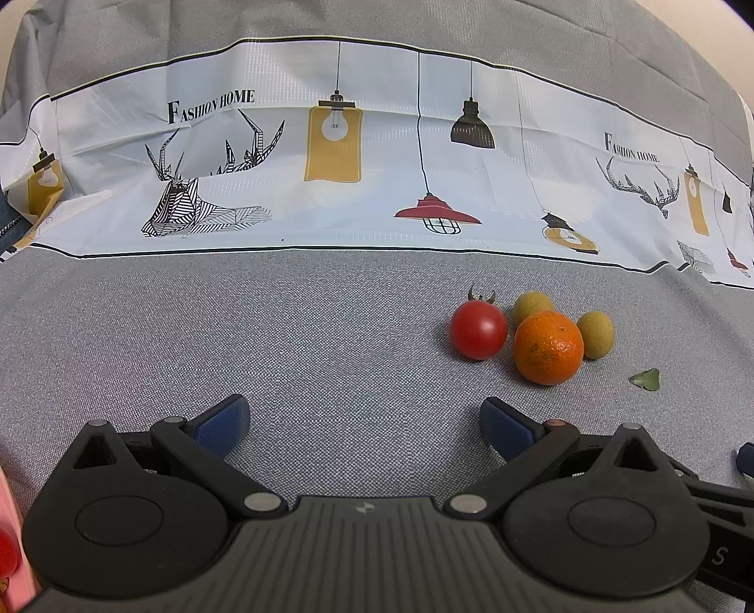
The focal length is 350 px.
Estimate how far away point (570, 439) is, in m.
0.082
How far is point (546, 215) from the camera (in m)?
0.337
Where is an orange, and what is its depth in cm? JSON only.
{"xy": [548, 343], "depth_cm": 15.5}
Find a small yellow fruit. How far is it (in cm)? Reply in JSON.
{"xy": [598, 330], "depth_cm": 17.5}
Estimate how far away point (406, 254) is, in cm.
25.5
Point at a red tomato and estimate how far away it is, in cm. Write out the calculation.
Location: (477, 324)
Edge pixels: (453, 313), (502, 346)
Span in pixels = sqrt((502 - 453)**2 + (346 - 313)**2) = 59 px
Real span ~ 3.1 cm
Depth = focal length * real span / span in pixels = 350 * 3.1 / 59 = 18.4 cm
